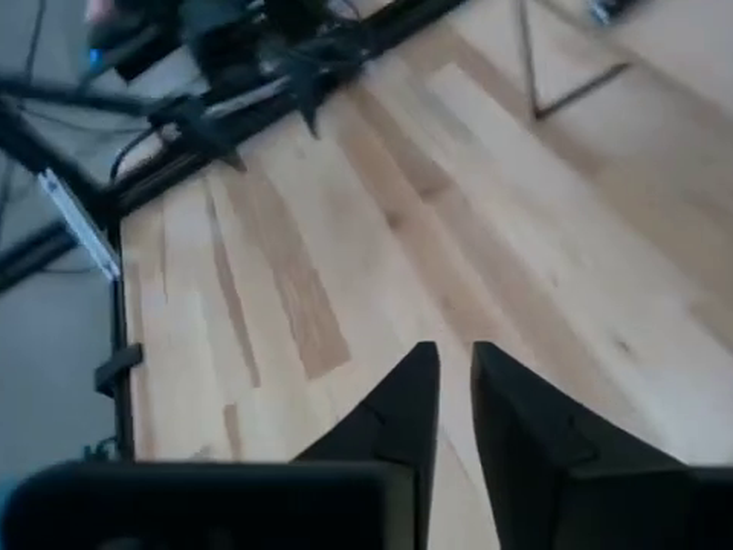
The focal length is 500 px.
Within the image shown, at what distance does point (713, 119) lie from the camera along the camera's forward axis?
0.43 m

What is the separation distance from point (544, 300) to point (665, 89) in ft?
0.88

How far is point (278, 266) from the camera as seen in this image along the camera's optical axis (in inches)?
21.54

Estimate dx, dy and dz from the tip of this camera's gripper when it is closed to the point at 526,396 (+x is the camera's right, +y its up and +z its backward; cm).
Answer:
(0.5, 0.0, 3.2)

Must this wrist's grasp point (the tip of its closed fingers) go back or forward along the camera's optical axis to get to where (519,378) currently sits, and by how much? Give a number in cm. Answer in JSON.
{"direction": "back", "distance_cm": 2.4}

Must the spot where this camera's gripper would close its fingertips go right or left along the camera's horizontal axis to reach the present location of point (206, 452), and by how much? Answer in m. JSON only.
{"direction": "left", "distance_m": 0.160}

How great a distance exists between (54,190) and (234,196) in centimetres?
21.9

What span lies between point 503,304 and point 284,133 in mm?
416

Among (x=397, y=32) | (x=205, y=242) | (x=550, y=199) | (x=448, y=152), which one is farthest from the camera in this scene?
(x=397, y=32)

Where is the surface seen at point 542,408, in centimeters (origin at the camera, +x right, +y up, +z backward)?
(2.6, -2.0, -7.1)

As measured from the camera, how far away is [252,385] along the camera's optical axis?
469 millimetres

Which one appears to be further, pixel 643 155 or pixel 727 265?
pixel 643 155

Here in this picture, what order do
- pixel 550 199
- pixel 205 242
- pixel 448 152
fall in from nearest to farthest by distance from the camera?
pixel 550 199 → pixel 448 152 → pixel 205 242

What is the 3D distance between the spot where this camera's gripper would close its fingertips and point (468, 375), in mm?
297

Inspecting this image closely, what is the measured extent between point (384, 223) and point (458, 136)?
5.36 inches

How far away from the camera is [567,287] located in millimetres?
400

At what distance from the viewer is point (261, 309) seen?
521 mm

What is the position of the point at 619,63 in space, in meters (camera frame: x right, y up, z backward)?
(0.277, 0.231, -0.520)

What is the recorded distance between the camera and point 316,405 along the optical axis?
0.43 metres

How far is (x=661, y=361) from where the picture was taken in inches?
13.33

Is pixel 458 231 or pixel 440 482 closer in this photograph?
pixel 440 482

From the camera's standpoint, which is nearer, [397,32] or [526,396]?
[526,396]

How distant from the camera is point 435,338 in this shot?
422 mm

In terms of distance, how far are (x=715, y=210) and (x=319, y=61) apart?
37.1 cm

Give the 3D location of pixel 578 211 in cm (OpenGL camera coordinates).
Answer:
(19.2, 5.7, -43.6)

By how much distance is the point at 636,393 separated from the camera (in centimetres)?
33.4

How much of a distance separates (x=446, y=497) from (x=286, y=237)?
331 millimetres
